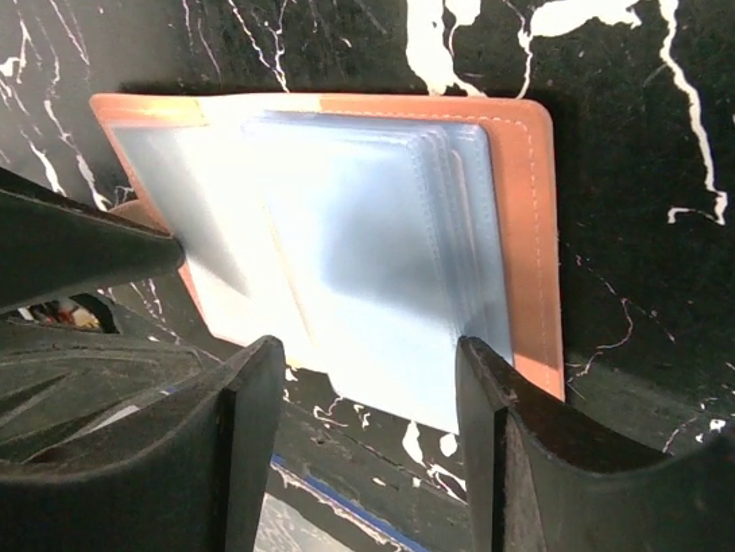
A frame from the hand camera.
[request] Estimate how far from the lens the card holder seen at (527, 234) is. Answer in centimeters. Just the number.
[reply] 12.5
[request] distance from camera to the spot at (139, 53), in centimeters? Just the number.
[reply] 17.9
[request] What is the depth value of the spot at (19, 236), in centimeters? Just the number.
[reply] 19.4
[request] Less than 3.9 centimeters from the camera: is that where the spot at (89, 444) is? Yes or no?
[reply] no
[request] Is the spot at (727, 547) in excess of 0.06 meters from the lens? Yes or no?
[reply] no
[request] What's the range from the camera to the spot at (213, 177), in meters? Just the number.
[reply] 0.182
